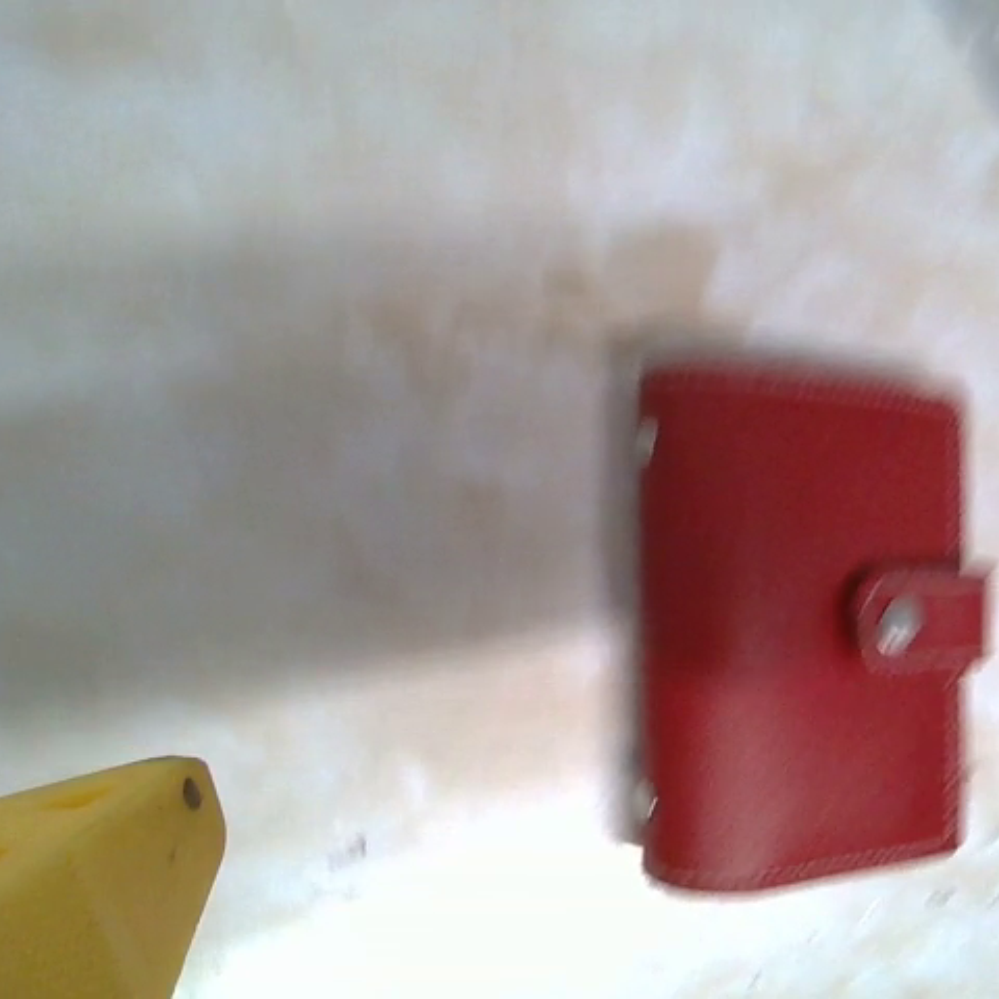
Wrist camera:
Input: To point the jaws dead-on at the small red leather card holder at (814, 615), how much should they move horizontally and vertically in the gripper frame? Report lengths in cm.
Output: Right: 3.9 cm, then down: 2.1 cm.
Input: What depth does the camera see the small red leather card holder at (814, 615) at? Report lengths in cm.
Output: Approximately 16.7 cm.
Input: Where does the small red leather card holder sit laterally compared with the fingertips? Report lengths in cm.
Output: Right: 3.9 cm.
